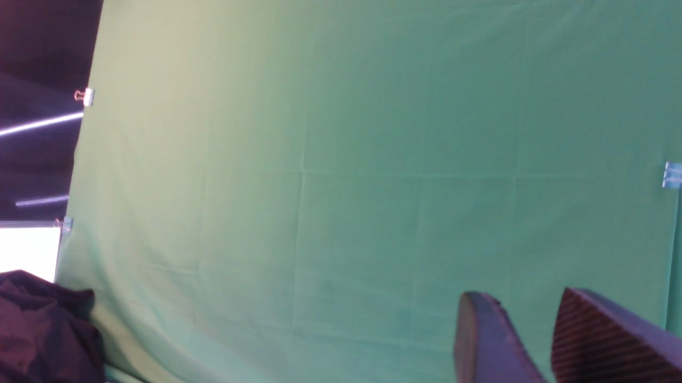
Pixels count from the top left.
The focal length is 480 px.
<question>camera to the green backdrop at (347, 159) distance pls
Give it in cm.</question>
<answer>68.4 cm</answer>
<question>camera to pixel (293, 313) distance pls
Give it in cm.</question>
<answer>70.3 cm</answer>
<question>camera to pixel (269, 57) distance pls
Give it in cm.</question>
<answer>74.8 cm</answer>
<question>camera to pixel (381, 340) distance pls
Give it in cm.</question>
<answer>64.6 cm</answer>
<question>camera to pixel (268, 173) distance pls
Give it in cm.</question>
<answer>73.7 cm</answer>
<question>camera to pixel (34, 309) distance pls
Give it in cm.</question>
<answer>76.7 cm</answer>
